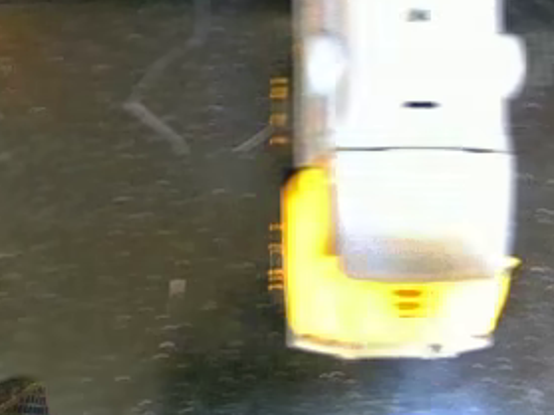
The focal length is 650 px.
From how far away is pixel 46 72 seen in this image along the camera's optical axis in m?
0.215

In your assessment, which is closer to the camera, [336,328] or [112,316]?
[336,328]

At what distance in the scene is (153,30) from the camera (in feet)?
0.712

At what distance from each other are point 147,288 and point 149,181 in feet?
0.112

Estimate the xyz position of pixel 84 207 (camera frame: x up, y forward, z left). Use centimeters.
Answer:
(0.0, 20.8, 6.0)

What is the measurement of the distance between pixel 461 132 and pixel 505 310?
0.087 meters

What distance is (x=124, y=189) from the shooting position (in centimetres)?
20.9

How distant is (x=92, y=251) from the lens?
0.206 meters

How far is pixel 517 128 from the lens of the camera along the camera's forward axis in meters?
0.212

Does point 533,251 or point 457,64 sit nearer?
point 457,64

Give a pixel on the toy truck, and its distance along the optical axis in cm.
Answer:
(400,153), 14.0 cm

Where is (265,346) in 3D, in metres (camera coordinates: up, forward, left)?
(-0.044, 0.201, 0.003)

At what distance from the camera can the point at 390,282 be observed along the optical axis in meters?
0.141

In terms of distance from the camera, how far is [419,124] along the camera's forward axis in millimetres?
140

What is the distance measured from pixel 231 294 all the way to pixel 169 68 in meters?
0.077

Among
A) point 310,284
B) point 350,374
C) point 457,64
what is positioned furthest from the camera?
point 350,374

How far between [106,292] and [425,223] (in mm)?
110

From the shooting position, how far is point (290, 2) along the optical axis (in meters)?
0.219
